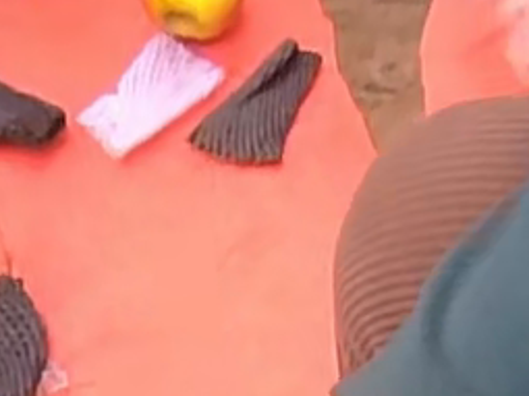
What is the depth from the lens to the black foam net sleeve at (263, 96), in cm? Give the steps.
Opposite edges: (320, 55), (217, 160)
True size across the line of sight ≈ 12.0 cm
Size in pixels = √((320 − 217)² + (160 − 55)²) = 147 px
Focal length ≈ 1210 px
Distance = focal length × true size ÷ size in pixels = 1210 × 12.0 ÷ 147 = 98.8 cm
